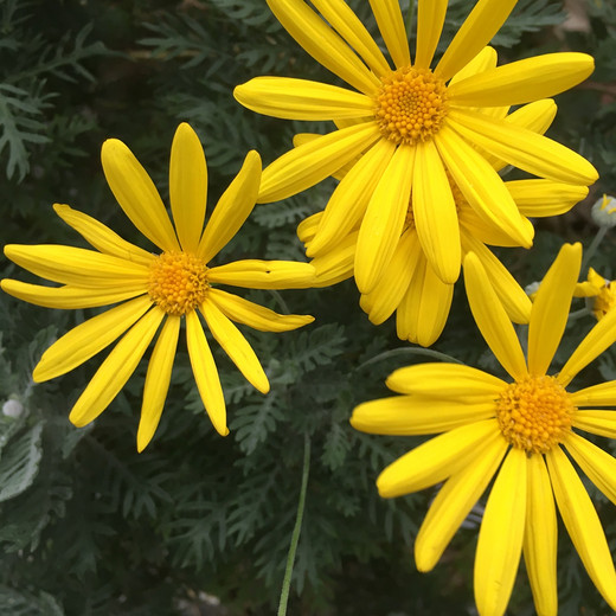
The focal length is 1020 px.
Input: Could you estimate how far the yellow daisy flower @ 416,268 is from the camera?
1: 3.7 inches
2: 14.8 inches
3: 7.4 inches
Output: 3: 7.4 inches
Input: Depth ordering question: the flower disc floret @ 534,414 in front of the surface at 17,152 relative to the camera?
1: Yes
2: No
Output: 1: Yes
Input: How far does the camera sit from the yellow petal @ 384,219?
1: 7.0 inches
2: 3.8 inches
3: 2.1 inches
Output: 1: 7.0 inches
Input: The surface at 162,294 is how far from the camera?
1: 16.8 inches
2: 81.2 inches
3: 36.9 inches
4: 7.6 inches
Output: 4: 7.6 inches
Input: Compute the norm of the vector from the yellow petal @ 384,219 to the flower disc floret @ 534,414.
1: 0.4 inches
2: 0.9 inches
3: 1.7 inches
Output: 3: 1.7 inches
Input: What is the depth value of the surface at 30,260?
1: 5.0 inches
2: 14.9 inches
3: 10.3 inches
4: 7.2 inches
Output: 4: 7.2 inches
